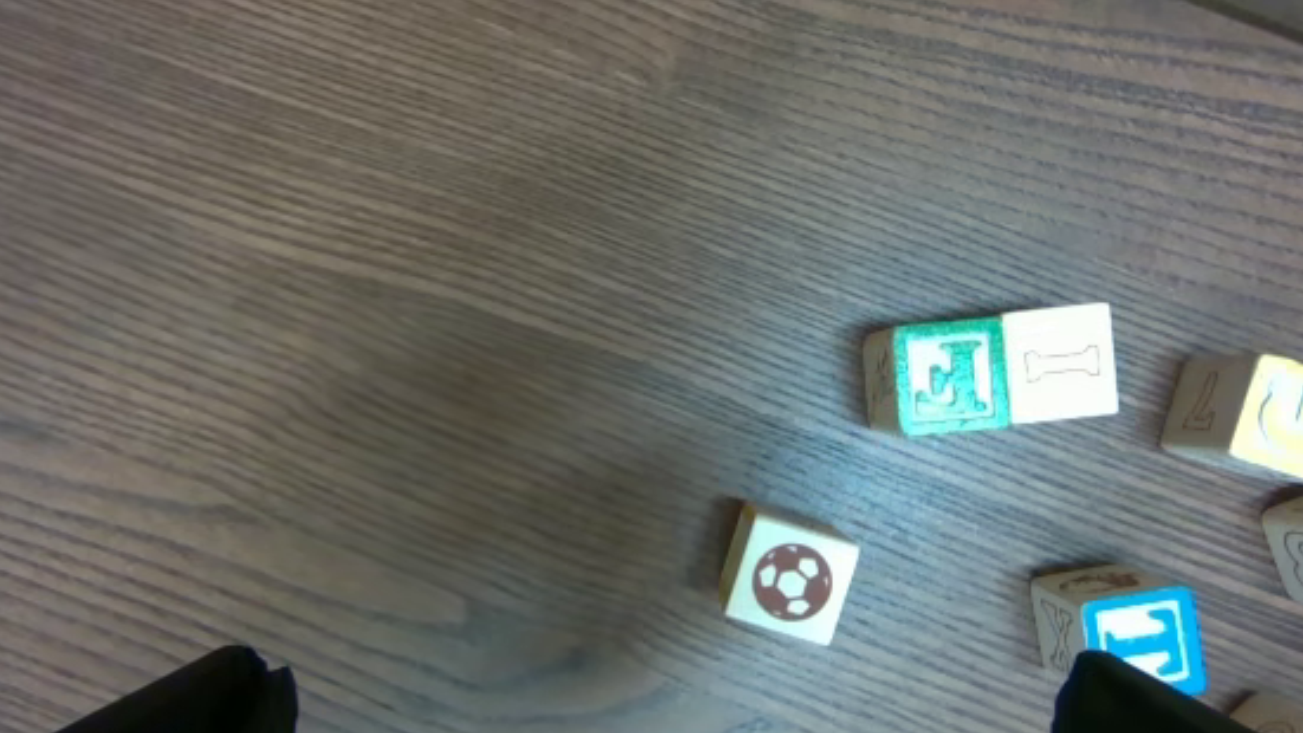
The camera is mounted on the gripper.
In this shot, the vertical image direction of the ball-marked cube near column 793, row 559 with respect to the green-faced cube near column 935, row 362 is down.
Horizontal centring requires the green-faced cube near column 935, row 362 to move toward the left.
